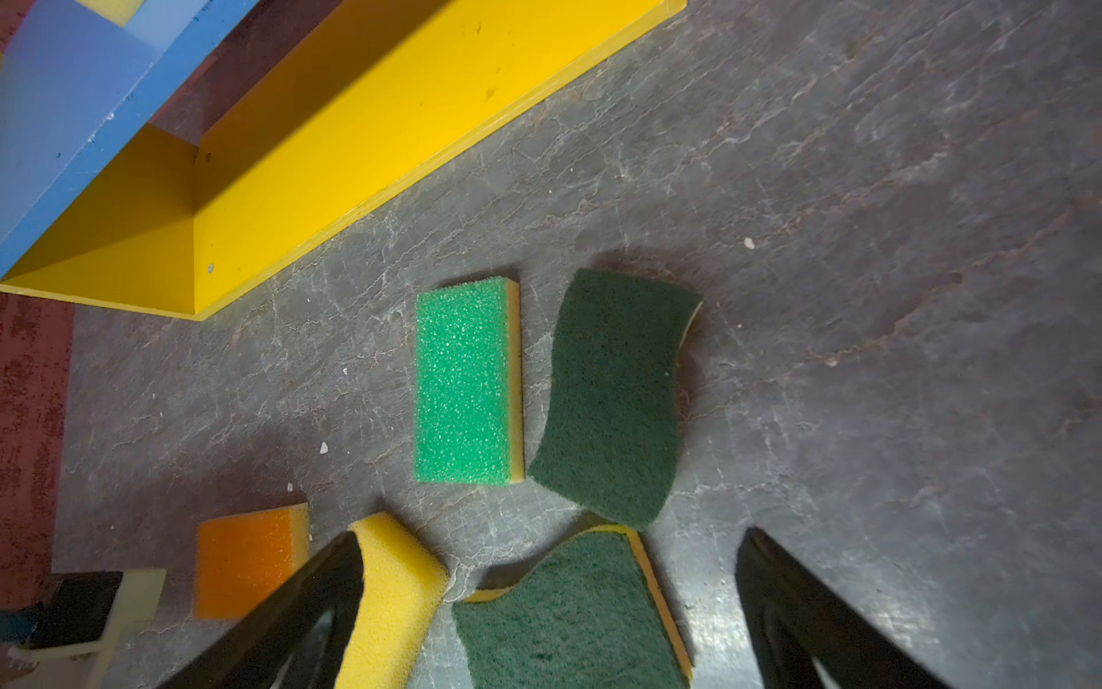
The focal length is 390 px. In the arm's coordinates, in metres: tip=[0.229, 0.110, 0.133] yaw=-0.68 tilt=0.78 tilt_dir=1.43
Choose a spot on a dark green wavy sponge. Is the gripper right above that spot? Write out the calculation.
Dark green wavy sponge: pixel (614, 394)
Spot straight below the gripper: (636, 485)
Error right in the picture ≈ -0.008 m
Error up in the picture ≈ 0.040 m
Picture right, in the arm's axes = (cos(yaw), sin(yaw)) = (cos(-0.68), sin(-0.68)) = (0.778, -0.629)
Picture up, in the arm's axes = (-sin(yaw), cos(yaw)) = (0.629, 0.778)
Move = error right · picture right + error up · picture up = -0.008 · (0.778, -0.629) + 0.040 · (0.629, 0.778) = (0.019, 0.036) m
Goal = tip + move = (0.229, 0.110) + (0.019, 0.036) = (0.248, 0.146) m
Length of the move = √(0.019² + 0.036²) = 0.041 m
Lined up (within 0.02 m)? 0.041 ≥ 0.02, so no
